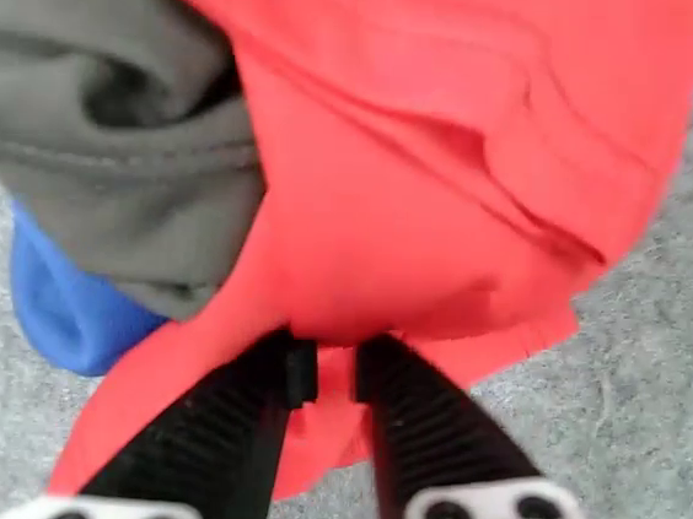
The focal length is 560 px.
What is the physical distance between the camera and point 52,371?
17.6 cm

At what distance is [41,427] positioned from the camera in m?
0.184

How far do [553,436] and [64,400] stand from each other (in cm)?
16.3

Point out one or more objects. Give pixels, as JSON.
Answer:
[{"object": "red shirt", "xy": [426, 178]}, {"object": "olive shirt", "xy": [108, 118]}, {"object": "blue shirt", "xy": [71, 313]}]

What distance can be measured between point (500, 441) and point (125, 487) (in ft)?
0.188

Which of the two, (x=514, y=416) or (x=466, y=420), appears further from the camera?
(x=514, y=416)

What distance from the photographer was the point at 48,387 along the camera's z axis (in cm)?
17.8

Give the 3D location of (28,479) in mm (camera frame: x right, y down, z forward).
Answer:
(-108, 75, 192)

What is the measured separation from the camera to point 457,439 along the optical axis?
91mm

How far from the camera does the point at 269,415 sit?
103 mm

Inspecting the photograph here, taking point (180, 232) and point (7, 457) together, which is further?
point (7, 457)

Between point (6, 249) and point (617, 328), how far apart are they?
186mm

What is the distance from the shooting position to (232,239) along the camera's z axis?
9.9cm

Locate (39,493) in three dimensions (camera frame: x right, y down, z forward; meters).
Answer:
(-0.106, 0.081, 0.194)

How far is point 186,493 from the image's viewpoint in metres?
0.081

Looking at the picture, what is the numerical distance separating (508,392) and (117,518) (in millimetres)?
142

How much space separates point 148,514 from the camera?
0.242ft
